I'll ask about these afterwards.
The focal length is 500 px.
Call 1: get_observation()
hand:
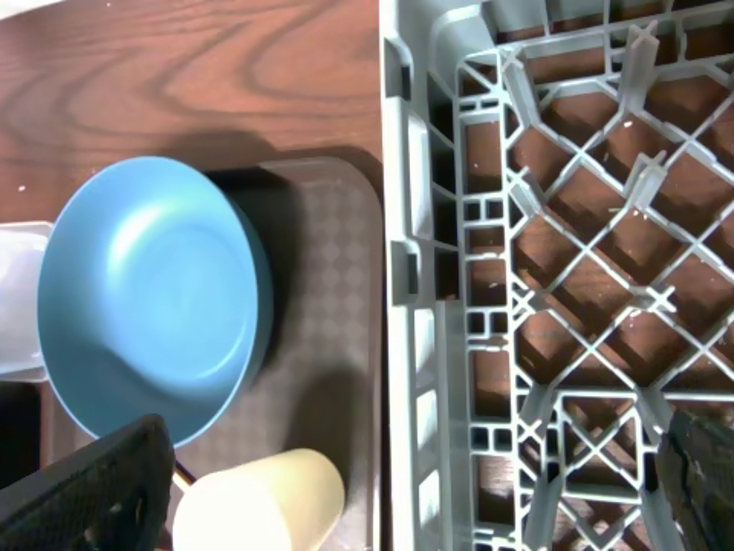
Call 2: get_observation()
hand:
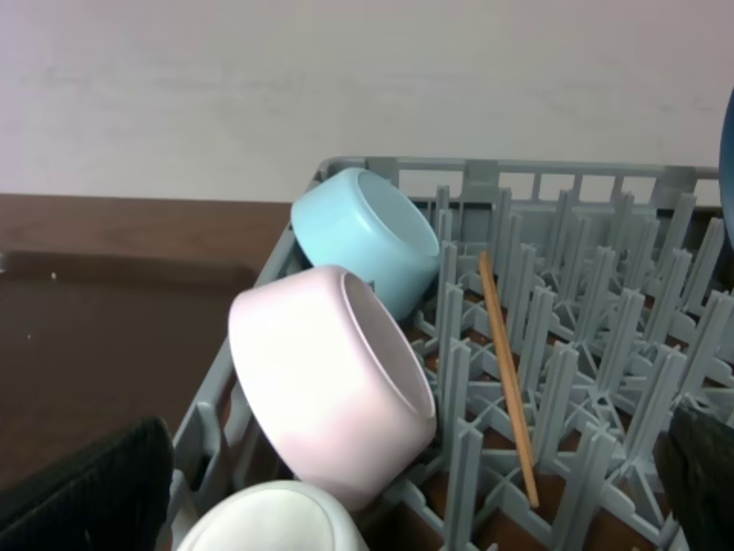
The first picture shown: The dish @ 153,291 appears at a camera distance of 40.8 cm.
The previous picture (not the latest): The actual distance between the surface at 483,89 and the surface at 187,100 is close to 24.5 cm.
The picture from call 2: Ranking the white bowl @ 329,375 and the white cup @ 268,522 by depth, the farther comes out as the white bowl.
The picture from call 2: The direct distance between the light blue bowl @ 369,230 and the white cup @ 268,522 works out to 19.5 cm.
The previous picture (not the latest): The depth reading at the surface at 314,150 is 35.8 cm.
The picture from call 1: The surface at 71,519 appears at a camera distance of 7.2 cm.
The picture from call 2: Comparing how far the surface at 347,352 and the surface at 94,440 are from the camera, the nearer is the surface at 347,352.
